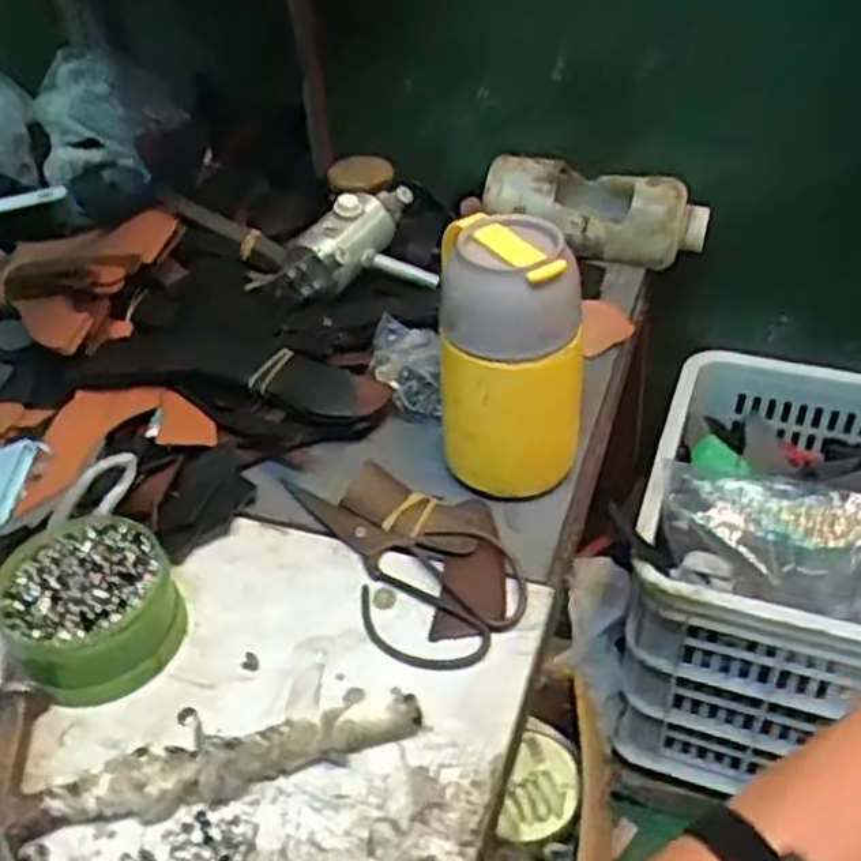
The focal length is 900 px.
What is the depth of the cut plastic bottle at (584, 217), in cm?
88.6
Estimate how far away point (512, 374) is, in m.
0.573
